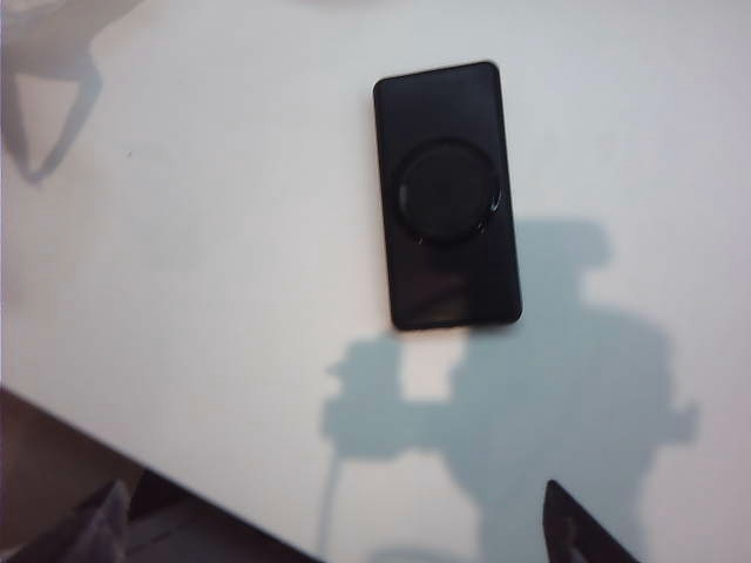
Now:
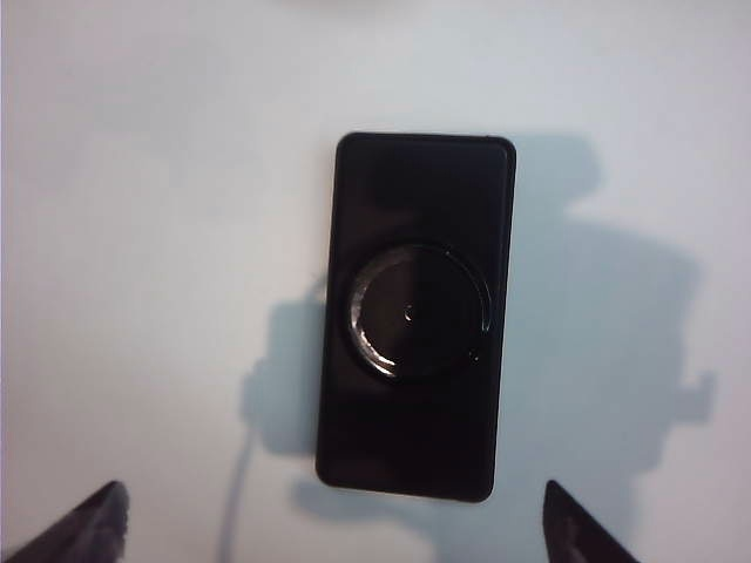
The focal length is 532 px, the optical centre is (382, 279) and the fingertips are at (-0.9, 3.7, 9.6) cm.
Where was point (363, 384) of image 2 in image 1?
[415, 250]
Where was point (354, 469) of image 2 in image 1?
[418, 312]
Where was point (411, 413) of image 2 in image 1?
[453, 264]
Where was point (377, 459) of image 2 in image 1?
[433, 301]
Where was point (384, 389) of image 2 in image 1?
[431, 251]
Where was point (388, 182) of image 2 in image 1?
[412, 106]
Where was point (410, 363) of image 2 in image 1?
[446, 226]
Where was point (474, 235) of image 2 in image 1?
[478, 129]
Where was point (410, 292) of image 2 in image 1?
[439, 177]
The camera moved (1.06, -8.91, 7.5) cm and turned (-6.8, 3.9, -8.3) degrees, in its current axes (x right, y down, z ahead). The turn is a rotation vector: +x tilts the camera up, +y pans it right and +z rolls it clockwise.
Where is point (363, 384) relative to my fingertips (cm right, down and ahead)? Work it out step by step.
Same point in image 1: (415, 250)
Lens distortion: small
Without the rotation = (415, 250) rotated by (6.8, -3.9, 8.3) degrees = (388, 189)
Parallax in y = 189 − 384 = -195 px
Pixels from centre = 189 − 279 = -90 px
Depth = (focal length × move down − pixels from centre × move ahead) ÷ parallax = (532 × (-8.91) − (-90) × 7.5) ÷ (-195) = (-4740.12 − (-675)) ÷ (-195) = -4065.12 ÷ (-195) = 20.8 cm
Right of the camera = (x − centre x) × depth ÷ focal length = (363 − 382) × 20.8 ÷ 532 = -0.7 cm
Down from the camera = (y − centre y) × depth ÷ focal length = (384 − 279) × 20.8 ÷ 532 = 4.1 cm
From the fingertips = (right, down, depth) − fingertips = (-0.7, 4.1, 20.8) − (-0.9, 3.7, 9.6) = (0.2, 0.4, 11.2) cm
Would the fingertips close on that exact spot? no
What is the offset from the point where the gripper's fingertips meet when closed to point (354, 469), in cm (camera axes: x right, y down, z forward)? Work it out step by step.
Same point in image 1: (418, 312)
Lens distortion: small
Without the rotation = (418, 312) rotated by (6.8, -3.9, 8.3) degrees = (381, 251)
Parallax in y = 251 − 469 = -218 px
Pixels from centre = 251 − 279 = -28 px
Depth = (focal length × move down − pixels from centre × move ahead) ÷ parallax = (532 × (-8.91) − (-28) × 7.5) ÷ (-218) = (-4740.12 − (-210)) ÷ (-218) = -4530.12 ÷ (-218) = 20.8 cm
Right of the camera = (x − centre x) × depth ÷ focal length = (354 − 382) × 20.8 ÷ 532 = -1.1 cm
Down from the camera = (y − centre y) × depth ÷ focal length = (469 − 279) × 20.8 ÷ 532 = 7.4 cm
From the fingertips = (right, down, depth) − fingertips = (-1.1, 7.4, 20.8) − (-0.9, 3.7, 9.6) = (-0.2, 3.7, 11.2) cm
Would the fingertips close on that exact spot? no
